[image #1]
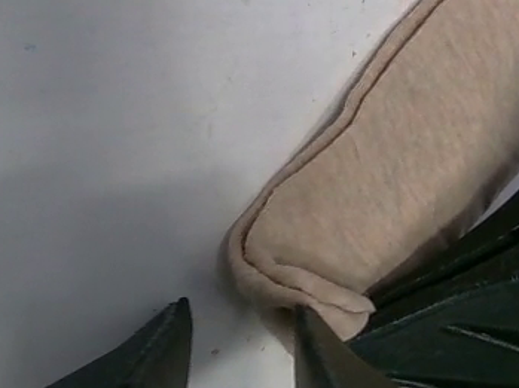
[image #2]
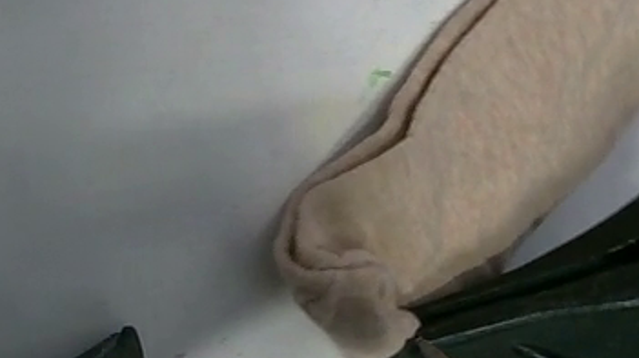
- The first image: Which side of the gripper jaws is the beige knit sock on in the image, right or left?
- right
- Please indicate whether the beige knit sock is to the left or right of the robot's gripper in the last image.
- right
